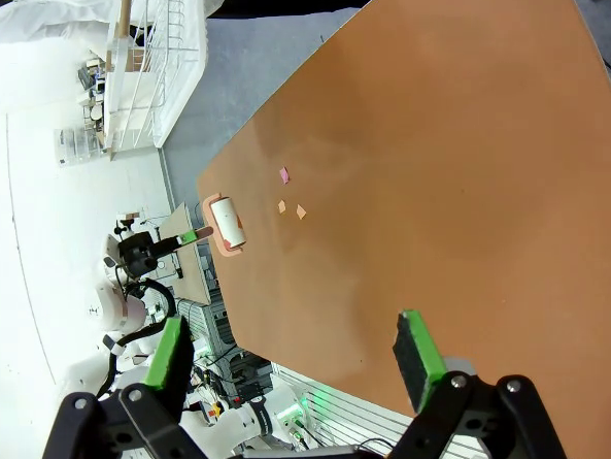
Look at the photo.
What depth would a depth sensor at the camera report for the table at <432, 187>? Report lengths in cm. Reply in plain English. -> The depth is 43.5 cm.
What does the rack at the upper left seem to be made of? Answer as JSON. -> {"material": "white wire, probably coated metal"}
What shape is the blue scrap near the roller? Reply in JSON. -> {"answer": "There is no blue scrap near the roller; the scraps there are pink and light orange, and roughly four-sided."}
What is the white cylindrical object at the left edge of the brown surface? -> It looks like a lint roller.
